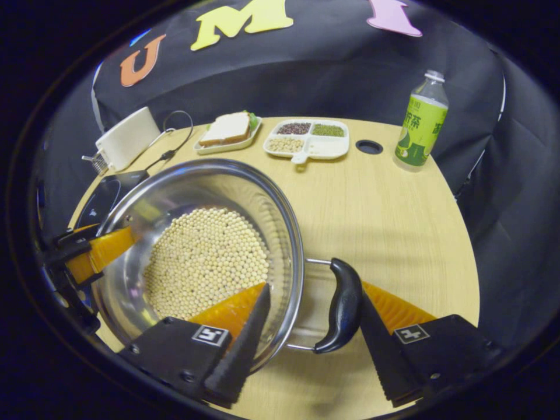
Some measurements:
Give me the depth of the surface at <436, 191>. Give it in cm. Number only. 22.9
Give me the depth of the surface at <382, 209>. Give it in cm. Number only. 22.6
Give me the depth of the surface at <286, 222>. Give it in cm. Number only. 13.7
